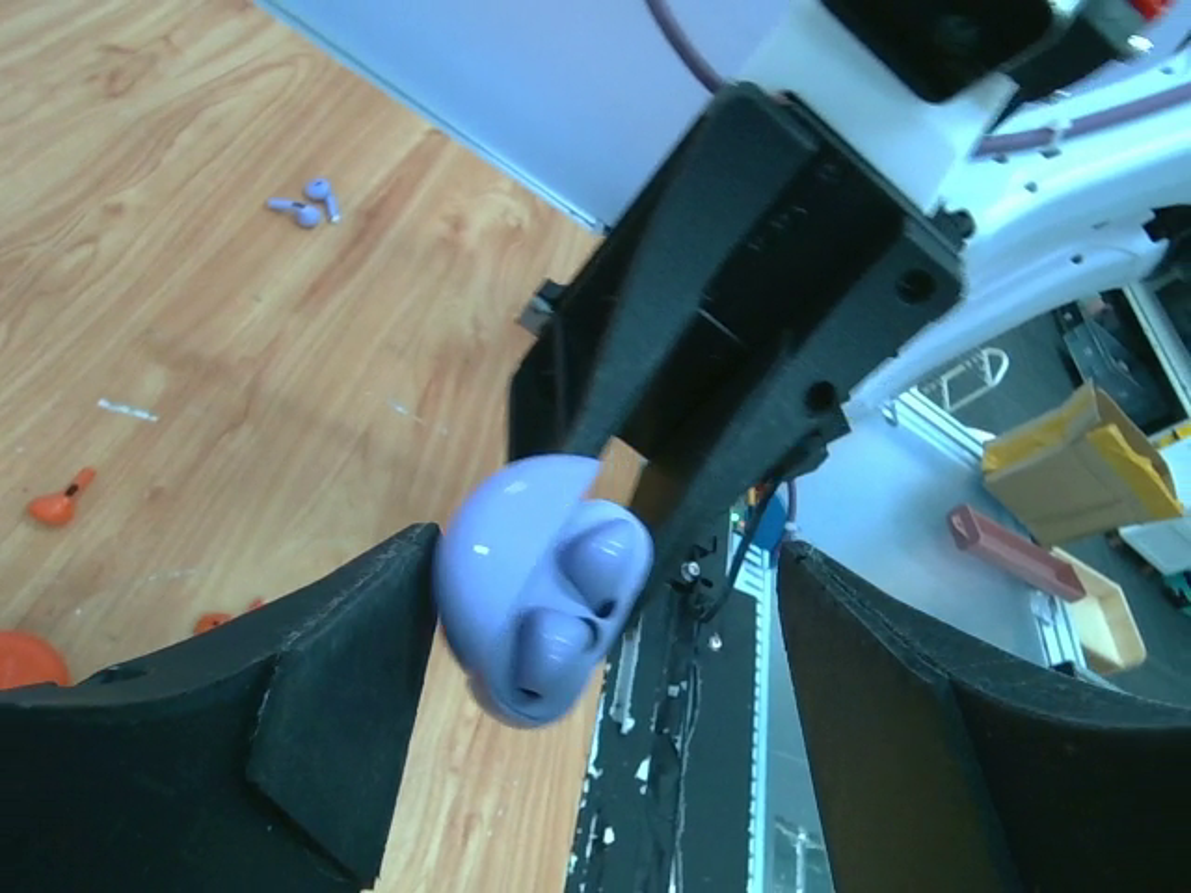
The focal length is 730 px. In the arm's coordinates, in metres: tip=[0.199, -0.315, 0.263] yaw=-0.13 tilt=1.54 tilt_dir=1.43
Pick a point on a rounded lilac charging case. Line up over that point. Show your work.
Rounded lilac charging case: pixel (507, 613)
Going straight down, the gripper lands at: (603, 543)
Gap right in the image ≈ -0.022 m
Gap up in the image ≈ -0.024 m
Image right, in the arm's axes = (cos(yaw), sin(yaw)) = (cos(-0.13), sin(-0.13)) = (0.992, -0.130)
Image up, in the arm's axes = (-sin(yaw), cos(yaw)) = (0.130, 0.992)
Move = gap right × image right + gap up × image up = -0.022 × (0.992, -0.130) + (-0.024) × (0.130, 0.992) = (-0.025, -0.021) m
Goal = tip + move = (0.199, -0.315) + (-0.025, -0.021) = (0.174, -0.336) m
Distance to move = √((-0.025)² + (-0.021)²) = 0.033 m
Lined up already (within 0.02 m)? 0.033 ≥ 0.02, so no
